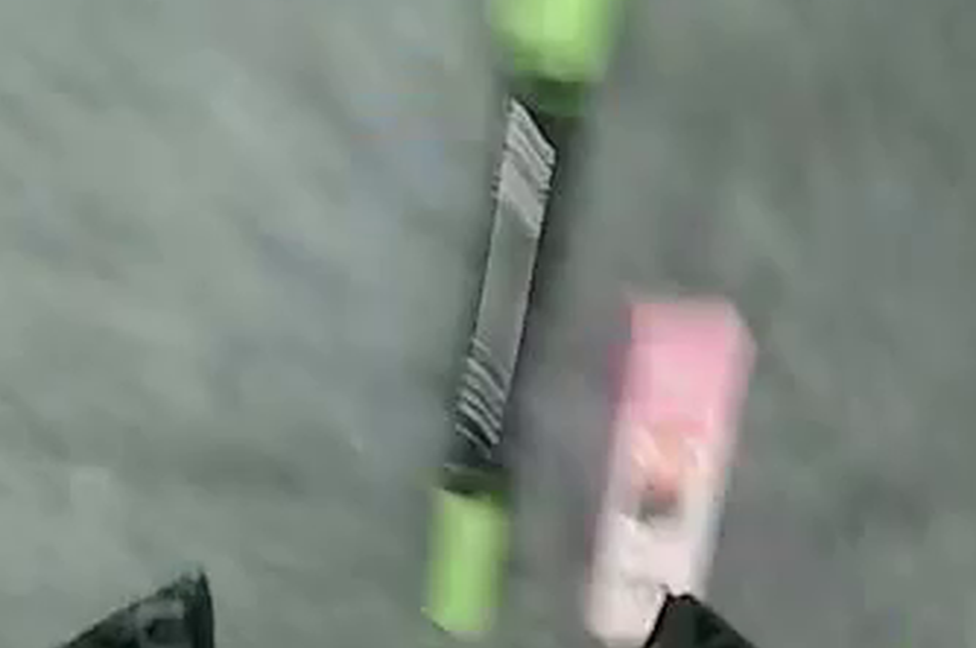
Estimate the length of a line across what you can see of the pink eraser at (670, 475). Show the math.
True size ≈ 1.9 cm
Endpoints: (606, 465), (725, 484)
Apparent size = sqrt((725 - 606)^2 + (484 - 465)^2) = 121 px
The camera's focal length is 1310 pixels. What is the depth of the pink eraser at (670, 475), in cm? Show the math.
Depth = focal length * true size / apparent size = 1310 * 1.9 / 121 = 20.6 cm
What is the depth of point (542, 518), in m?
0.23
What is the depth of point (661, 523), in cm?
22.0
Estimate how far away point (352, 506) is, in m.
0.23
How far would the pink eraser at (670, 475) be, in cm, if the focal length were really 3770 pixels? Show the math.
Depth = focal length * true size / apparent size = 3770 * 1.9 / 121 = 59.2 cm
